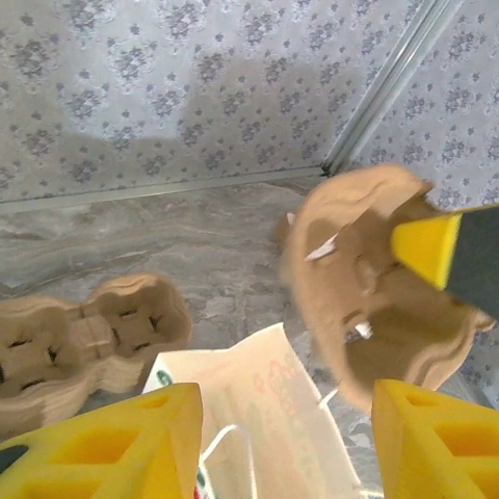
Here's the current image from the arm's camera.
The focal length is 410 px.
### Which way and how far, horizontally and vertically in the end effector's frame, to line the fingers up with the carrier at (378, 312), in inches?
Right by 2.0 inches; down by 2.1 inches.

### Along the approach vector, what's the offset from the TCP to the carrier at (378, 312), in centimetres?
11.6 centimetres.

